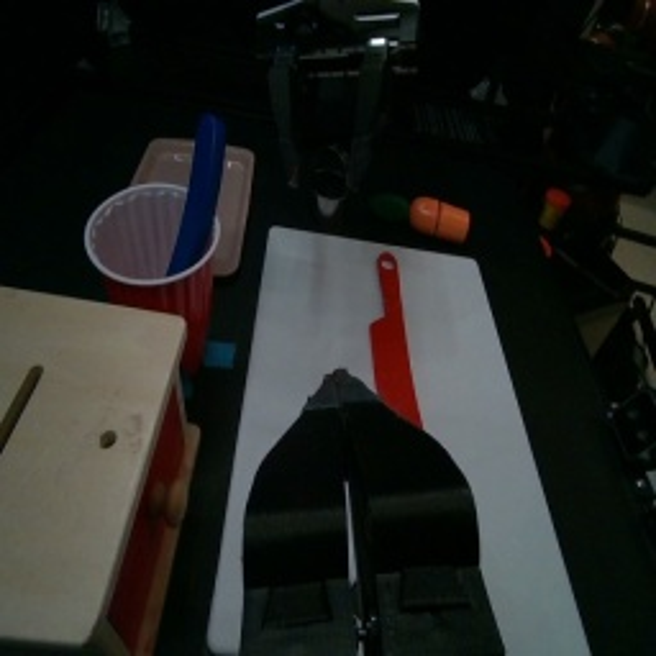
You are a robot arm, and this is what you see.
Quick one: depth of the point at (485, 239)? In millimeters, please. About 530 mm.
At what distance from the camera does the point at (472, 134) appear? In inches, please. About 27.7 in.
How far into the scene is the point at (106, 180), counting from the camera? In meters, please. About 0.493 m.
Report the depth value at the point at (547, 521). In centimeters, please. About 33.3 cm.
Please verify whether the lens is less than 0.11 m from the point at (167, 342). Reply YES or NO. NO.
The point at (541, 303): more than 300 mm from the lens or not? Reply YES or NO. YES.
